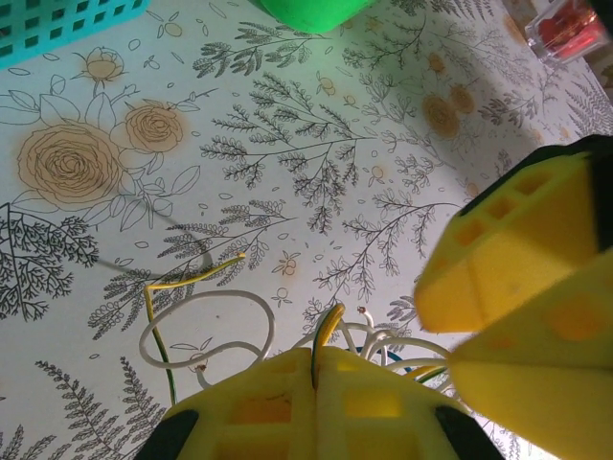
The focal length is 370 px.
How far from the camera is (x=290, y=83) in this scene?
237 millimetres

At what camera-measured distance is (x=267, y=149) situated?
0.703ft

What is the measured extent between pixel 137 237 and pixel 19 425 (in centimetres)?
7.9

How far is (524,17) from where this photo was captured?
0.44 metres

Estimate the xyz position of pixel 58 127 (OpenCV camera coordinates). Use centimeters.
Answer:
(-11.2, -4.6, 16.5)

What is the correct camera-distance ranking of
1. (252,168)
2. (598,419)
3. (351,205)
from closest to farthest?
(598,419) < (252,168) < (351,205)

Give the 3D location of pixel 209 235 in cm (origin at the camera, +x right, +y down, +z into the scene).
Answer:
(-4.9, 0.2, 18.3)

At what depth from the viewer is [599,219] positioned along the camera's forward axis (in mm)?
107

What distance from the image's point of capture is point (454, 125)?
1.009ft

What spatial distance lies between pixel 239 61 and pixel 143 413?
0.629 ft

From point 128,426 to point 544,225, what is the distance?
0.16 m

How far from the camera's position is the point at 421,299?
11.2 centimetres

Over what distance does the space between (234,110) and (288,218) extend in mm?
69

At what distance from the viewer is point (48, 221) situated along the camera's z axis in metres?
0.15

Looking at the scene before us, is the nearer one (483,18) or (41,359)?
(41,359)

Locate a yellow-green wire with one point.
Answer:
(328,327)

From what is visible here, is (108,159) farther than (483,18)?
No

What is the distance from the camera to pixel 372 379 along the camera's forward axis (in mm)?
73
